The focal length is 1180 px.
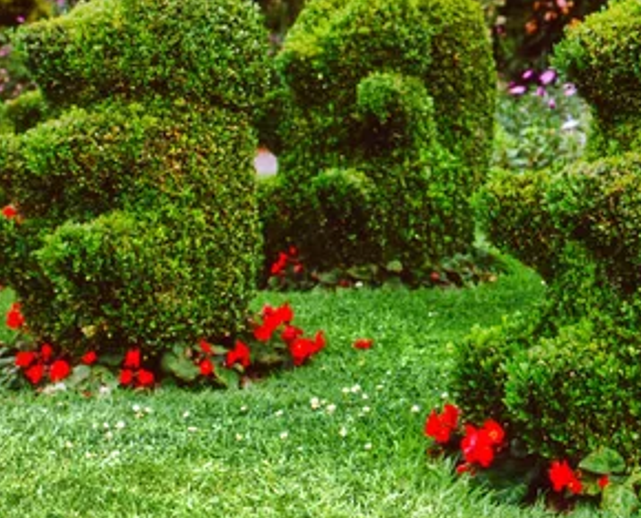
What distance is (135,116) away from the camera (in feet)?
16.6

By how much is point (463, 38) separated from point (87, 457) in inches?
158

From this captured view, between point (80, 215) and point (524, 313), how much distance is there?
6.68 ft

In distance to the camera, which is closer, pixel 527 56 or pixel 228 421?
pixel 228 421

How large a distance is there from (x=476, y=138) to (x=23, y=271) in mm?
3136

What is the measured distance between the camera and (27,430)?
4.48 m

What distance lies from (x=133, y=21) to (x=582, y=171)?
2223 millimetres

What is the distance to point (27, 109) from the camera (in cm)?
683

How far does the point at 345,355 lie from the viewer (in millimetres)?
5525

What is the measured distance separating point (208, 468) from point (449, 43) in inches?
152

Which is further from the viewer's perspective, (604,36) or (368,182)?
(368,182)

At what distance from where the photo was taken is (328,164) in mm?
6999

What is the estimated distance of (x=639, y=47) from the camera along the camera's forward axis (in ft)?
12.5

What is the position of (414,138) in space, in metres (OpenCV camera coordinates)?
(0.55, -0.70, 6.85)

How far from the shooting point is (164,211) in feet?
16.5

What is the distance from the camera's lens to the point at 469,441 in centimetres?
395

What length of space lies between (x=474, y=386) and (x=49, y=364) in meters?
2.05

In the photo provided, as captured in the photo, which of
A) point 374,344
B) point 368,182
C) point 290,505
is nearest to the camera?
point 290,505

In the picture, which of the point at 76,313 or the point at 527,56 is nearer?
the point at 76,313

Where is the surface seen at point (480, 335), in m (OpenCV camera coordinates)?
(0.55, 0.26, 4.09)

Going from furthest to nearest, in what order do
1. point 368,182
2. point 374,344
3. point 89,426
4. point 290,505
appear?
point 368,182, point 374,344, point 89,426, point 290,505

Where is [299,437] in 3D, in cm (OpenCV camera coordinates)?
(-8, 66, 439)

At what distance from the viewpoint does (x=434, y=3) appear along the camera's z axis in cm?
708
